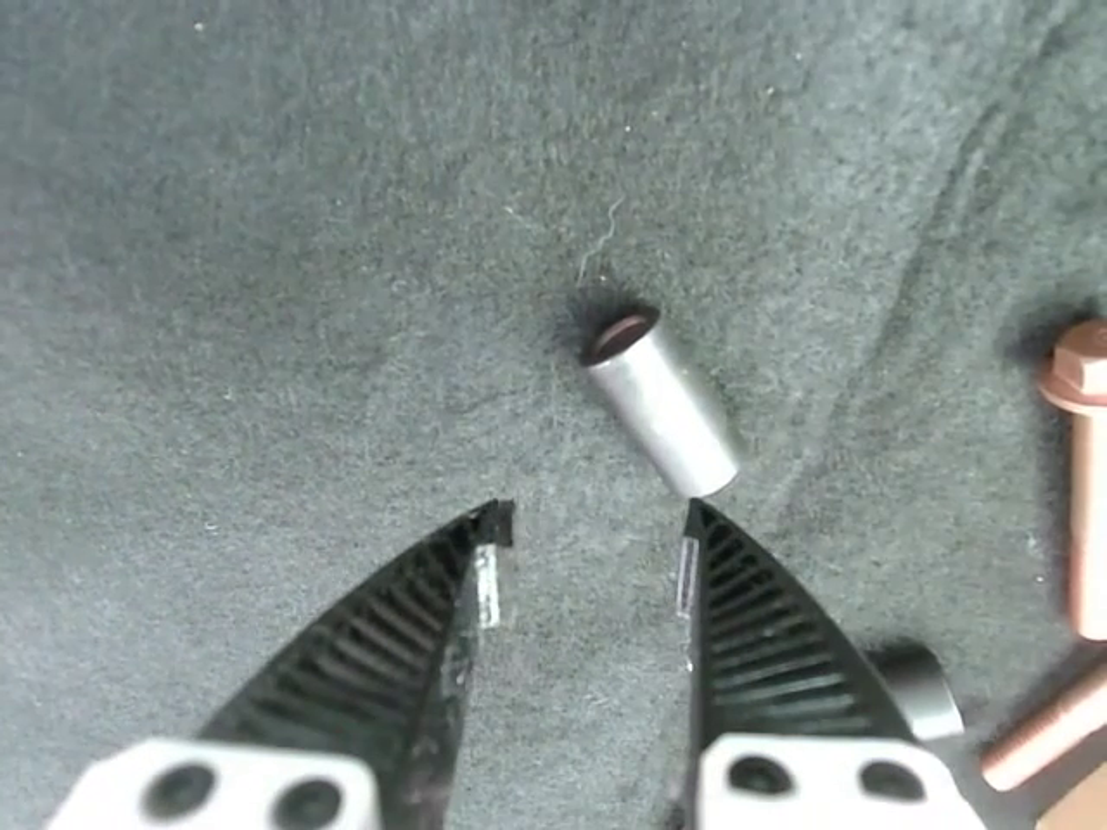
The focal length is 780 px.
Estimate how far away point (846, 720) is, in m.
0.085
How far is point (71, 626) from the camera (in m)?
0.208
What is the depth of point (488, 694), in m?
0.206
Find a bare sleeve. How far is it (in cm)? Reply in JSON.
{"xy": [663, 403], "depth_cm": 14.6}
